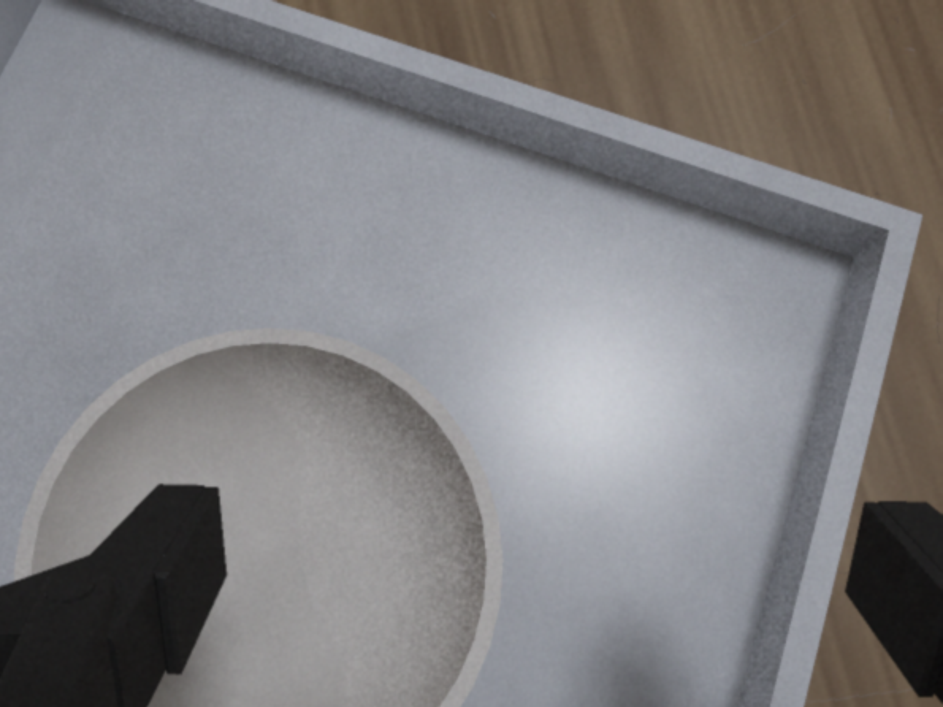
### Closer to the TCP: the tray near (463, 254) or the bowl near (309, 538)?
the bowl

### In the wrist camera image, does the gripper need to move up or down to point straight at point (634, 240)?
up

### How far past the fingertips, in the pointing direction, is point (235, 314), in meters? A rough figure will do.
0.09m

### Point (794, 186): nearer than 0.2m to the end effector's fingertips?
yes

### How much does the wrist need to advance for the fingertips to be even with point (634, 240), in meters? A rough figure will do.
0.10m

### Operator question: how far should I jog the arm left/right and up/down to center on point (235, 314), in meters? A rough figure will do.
0.06m left, then 0.00m up

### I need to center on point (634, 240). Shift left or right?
right

